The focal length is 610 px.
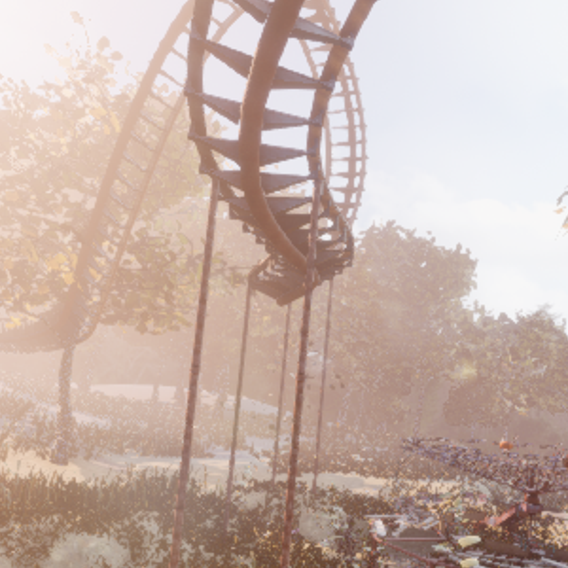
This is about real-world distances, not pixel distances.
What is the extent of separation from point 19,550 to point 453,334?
62439 mm

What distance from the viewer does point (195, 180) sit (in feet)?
110

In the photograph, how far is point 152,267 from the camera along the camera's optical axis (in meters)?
30.8

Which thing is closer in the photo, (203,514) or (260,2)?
(260,2)

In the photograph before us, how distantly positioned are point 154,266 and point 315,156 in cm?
2086

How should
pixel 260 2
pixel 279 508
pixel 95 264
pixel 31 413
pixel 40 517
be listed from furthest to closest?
pixel 31 413 > pixel 95 264 > pixel 279 508 > pixel 40 517 > pixel 260 2

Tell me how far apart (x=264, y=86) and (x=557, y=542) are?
22.0 m

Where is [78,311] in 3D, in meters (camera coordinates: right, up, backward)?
(-9.58, -1.49, -30.52)

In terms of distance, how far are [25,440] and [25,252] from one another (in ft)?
38.9

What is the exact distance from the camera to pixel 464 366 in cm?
7593

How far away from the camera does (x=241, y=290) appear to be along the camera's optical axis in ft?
258

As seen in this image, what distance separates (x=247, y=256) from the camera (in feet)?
264

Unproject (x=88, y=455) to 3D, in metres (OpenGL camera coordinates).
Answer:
(-10.82, -9.85, -35.26)

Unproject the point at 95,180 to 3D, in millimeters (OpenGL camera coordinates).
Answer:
(-10709, 5824, -37946)

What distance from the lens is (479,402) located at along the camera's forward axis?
6260 centimetres

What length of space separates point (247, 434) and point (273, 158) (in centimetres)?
6113

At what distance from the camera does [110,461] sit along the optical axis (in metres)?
35.9

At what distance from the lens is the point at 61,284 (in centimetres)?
2842

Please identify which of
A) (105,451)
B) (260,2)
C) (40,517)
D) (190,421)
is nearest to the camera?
(260,2)

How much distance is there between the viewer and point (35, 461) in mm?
30684

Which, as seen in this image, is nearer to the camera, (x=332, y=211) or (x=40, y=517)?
(x=332, y=211)

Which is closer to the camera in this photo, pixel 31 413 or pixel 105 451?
pixel 105 451

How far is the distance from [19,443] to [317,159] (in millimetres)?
25737
